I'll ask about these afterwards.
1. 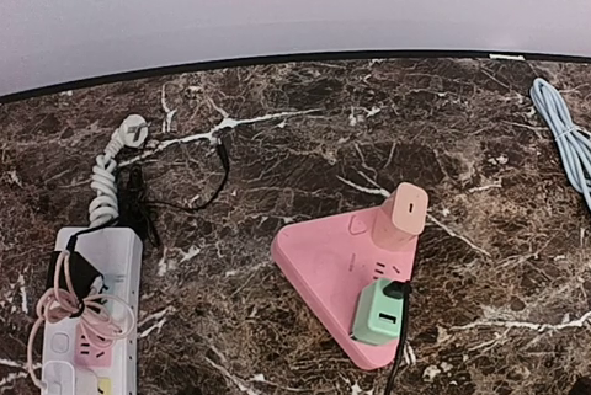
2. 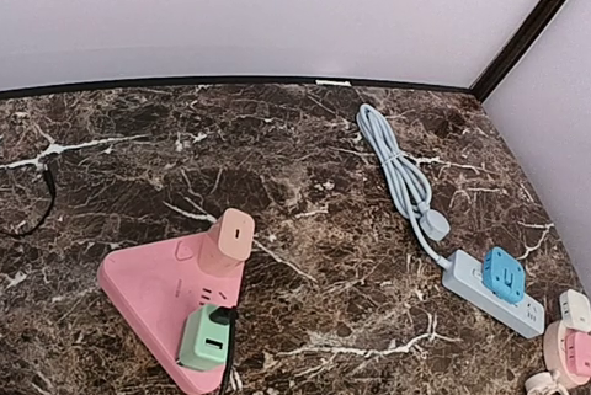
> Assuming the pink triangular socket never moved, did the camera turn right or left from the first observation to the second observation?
Right.
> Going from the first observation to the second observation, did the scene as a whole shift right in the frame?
No.
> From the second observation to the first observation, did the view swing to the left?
Yes.
